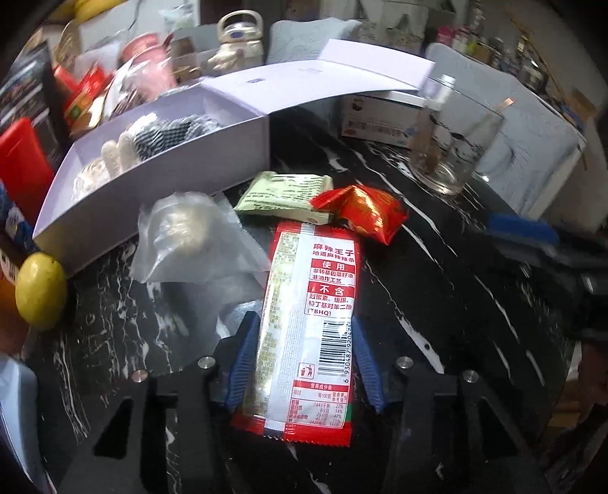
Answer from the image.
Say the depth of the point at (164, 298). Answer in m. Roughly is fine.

Looks like 0.13 metres.

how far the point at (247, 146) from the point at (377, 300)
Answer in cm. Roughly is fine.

I'd say 15 centimetres.

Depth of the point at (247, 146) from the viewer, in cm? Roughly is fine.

17 centimetres.

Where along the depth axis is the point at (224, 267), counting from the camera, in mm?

135 millimetres from the camera.

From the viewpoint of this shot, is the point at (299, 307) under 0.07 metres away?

No

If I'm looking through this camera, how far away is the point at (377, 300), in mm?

141 millimetres.

